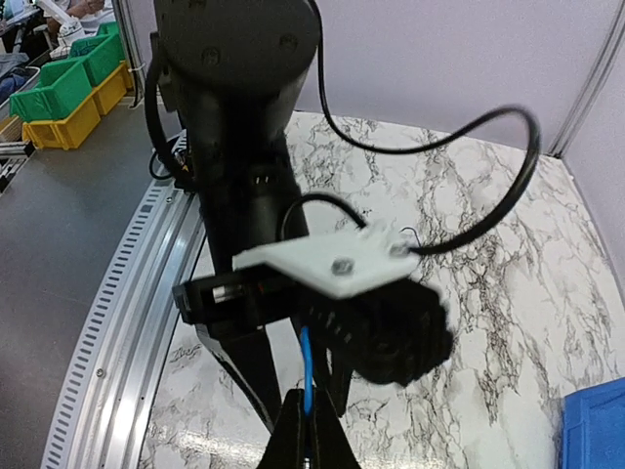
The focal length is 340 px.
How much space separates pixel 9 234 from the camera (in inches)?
17.41

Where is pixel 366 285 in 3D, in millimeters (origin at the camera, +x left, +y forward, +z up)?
(-19, 103, -17)

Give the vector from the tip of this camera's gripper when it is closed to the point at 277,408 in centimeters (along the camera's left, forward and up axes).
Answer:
(1.5, 7.1, -4.3)

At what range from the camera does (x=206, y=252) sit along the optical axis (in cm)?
43.9

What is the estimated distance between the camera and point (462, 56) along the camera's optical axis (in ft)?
1.840

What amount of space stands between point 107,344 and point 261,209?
321 millimetres

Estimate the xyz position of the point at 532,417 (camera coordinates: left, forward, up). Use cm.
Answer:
(-28.0, 30.3, -22.7)

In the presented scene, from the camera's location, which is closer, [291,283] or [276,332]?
[291,283]

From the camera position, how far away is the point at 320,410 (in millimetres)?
78

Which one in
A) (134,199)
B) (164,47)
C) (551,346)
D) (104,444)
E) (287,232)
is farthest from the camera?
(134,199)

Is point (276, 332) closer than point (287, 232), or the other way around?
point (287, 232)

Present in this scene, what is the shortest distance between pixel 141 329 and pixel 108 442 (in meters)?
0.144

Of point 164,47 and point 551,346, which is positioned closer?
point 164,47

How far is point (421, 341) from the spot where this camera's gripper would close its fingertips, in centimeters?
3.9

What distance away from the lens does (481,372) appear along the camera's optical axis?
344mm

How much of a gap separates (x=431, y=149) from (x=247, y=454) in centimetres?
56.9

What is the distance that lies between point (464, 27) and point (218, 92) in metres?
0.632

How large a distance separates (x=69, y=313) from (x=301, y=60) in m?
0.443

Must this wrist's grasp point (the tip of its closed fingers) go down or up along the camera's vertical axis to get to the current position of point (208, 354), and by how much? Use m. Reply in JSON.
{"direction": "down", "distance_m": 0.085}

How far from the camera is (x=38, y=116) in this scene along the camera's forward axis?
507 millimetres

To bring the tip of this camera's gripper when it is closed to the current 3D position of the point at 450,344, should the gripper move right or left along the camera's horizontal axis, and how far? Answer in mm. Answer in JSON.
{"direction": "right", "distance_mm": 50}

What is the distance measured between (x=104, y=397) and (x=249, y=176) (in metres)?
0.331

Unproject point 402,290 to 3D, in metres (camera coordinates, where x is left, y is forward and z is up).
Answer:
(-0.032, 0.107, -0.019)

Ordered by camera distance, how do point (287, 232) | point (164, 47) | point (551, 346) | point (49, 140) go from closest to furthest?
point (164, 47) → point (287, 232) → point (551, 346) → point (49, 140)

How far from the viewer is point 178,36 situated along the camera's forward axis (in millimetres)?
102

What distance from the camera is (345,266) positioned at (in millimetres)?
106

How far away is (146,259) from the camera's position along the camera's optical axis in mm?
429
